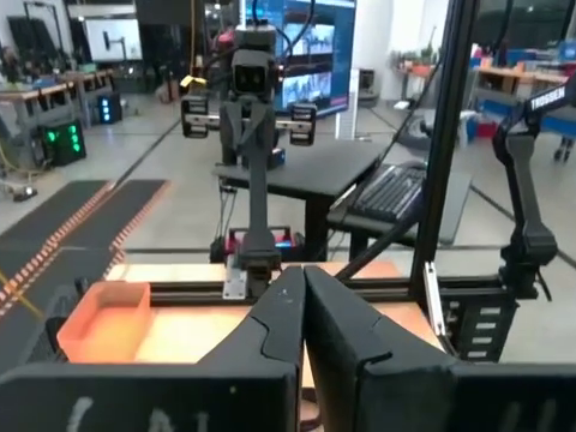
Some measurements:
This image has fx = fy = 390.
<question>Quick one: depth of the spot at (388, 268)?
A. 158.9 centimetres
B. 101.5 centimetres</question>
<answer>B. 101.5 centimetres</answer>
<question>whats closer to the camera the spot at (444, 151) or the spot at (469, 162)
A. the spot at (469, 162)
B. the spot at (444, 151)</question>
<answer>B. the spot at (444, 151)</answer>
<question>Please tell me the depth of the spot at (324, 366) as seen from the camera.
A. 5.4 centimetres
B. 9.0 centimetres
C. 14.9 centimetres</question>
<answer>B. 9.0 centimetres</answer>
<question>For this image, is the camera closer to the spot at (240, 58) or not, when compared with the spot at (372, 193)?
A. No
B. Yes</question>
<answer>B. Yes</answer>
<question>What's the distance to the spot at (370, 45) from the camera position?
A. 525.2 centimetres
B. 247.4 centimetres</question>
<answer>A. 525.2 centimetres</answer>
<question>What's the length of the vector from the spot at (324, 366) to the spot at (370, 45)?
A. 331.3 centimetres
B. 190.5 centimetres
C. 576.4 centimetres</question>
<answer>C. 576.4 centimetres</answer>
